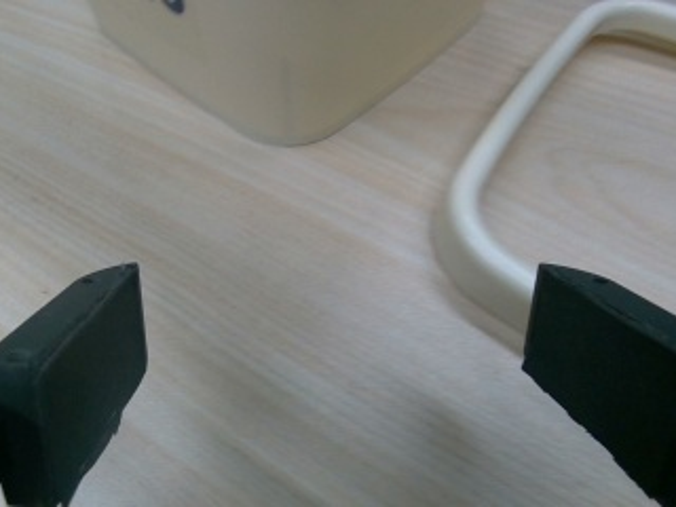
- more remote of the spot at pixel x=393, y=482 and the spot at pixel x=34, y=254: The spot at pixel x=34, y=254
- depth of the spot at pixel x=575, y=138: 18 centimetres
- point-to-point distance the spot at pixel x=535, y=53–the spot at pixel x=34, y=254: 21 centimetres
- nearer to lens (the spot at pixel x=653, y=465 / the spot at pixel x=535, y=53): The spot at pixel x=653, y=465
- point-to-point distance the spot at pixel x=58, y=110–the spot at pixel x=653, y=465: 21 centimetres
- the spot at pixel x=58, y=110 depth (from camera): 17 centimetres
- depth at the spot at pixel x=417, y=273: 14 centimetres
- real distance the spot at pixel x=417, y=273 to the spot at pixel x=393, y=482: 6 centimetres
